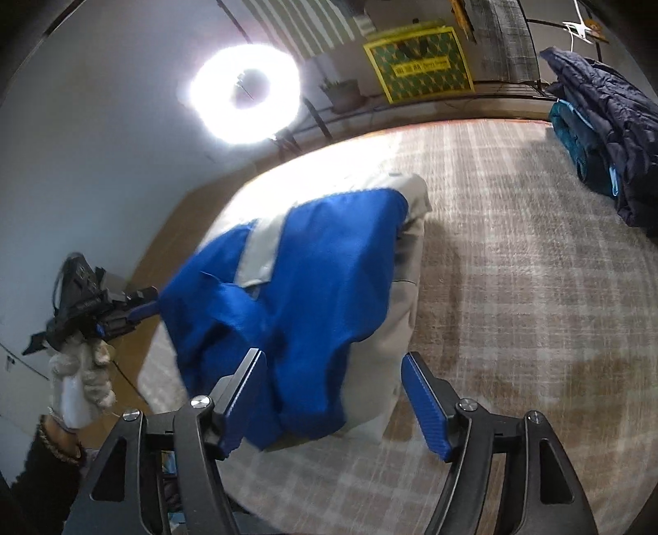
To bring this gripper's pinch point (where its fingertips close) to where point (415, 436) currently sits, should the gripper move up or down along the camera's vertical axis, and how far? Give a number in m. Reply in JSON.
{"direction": "down", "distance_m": 0.071}

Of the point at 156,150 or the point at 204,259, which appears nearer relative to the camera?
the point at 204,259

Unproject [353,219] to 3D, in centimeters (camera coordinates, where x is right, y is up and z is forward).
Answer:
(1.8, 4.8, 18.3)

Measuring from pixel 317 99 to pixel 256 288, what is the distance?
110.9cm

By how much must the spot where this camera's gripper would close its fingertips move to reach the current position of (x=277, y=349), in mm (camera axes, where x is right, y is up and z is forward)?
(-38, -11, 49)

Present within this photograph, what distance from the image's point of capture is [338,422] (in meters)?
0.144

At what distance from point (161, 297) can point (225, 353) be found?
5.00 inches

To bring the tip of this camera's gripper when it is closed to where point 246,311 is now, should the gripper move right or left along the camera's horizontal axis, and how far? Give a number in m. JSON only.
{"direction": "left", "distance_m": 0.067}

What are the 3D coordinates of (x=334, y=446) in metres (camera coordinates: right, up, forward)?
(0.005, -0.127, 0.170)

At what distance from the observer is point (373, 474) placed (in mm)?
143

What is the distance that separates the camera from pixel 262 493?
0.161 meters

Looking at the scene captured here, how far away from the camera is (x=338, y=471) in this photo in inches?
6.14

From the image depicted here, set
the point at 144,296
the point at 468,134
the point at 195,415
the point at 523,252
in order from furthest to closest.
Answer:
the point at 468,134
the point at 144,296
the point at 523,252
the point at 195,415

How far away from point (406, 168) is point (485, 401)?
0.311m

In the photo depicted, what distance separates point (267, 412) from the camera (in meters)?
0.165

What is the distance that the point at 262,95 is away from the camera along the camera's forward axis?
1.741 feet

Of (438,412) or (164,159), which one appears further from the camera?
(164,159)

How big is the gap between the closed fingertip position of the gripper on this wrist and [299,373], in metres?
0.036

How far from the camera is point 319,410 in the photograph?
0.137 m

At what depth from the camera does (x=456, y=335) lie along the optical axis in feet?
0.583

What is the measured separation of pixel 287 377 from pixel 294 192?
374 mm

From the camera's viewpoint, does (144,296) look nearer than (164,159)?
Yes

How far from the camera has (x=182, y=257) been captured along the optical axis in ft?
4.694

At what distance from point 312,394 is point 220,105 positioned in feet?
2.339

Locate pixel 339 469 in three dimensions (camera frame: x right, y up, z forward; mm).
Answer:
(9, -142, 157)

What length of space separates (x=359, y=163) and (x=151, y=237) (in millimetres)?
2495

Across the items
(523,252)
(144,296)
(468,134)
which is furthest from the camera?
(468,134)
